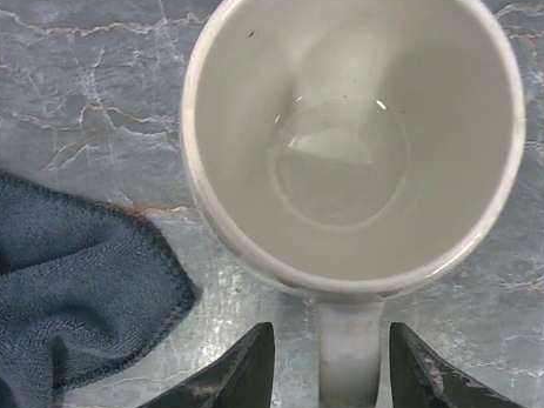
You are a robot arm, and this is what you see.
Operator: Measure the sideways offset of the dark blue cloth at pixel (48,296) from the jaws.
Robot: For the dark blue cloth at pixel (48,296): 4.4 inches left.
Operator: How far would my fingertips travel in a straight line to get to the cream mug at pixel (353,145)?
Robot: Around 3.2 inches, I'd say.
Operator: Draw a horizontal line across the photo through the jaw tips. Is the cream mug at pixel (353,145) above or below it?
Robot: The cream mug at pixel (353,145) appears above the jaw tips in the photo.
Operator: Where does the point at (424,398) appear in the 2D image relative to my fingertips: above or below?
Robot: The point at (424,398) appears below the fingertips in the 2D image.
